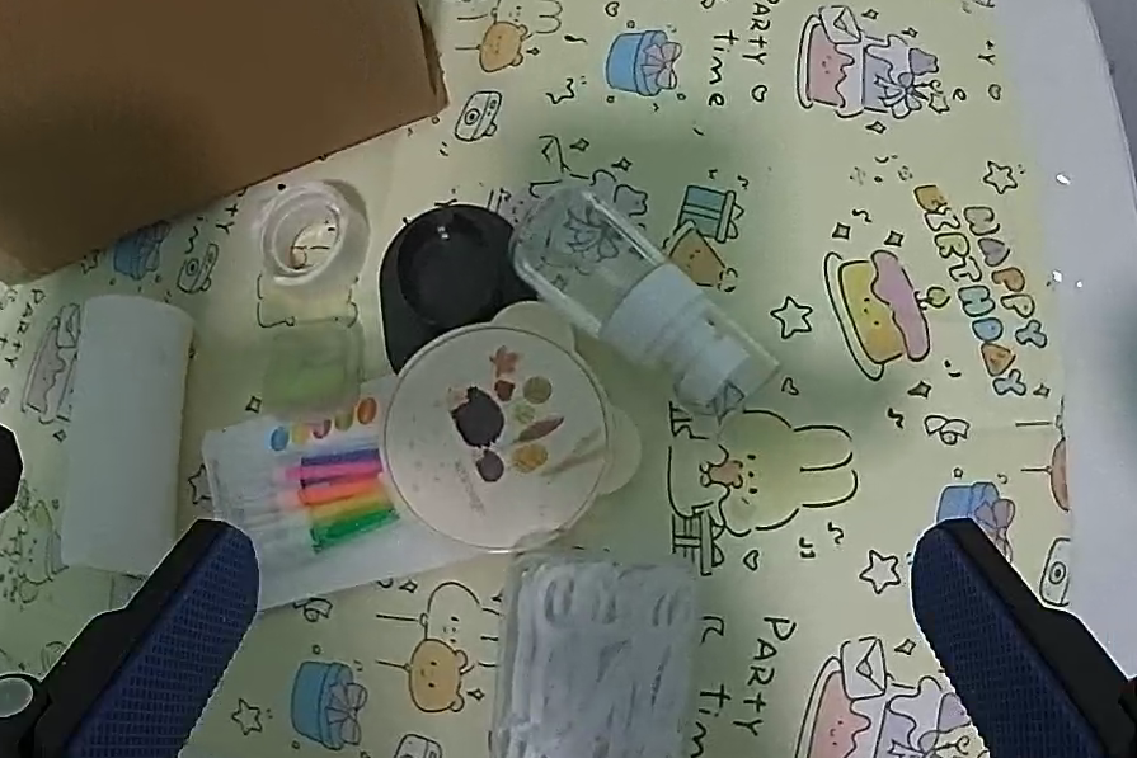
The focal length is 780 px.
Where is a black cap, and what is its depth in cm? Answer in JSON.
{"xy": [445, 267], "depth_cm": 27.1}
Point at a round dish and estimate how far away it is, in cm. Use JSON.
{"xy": [496, 438], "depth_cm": 24.7}
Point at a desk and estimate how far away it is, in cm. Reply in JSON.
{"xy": [1093, 222], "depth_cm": 25.1}
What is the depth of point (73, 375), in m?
0.28
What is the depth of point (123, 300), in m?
0.28
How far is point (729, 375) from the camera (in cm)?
23.4
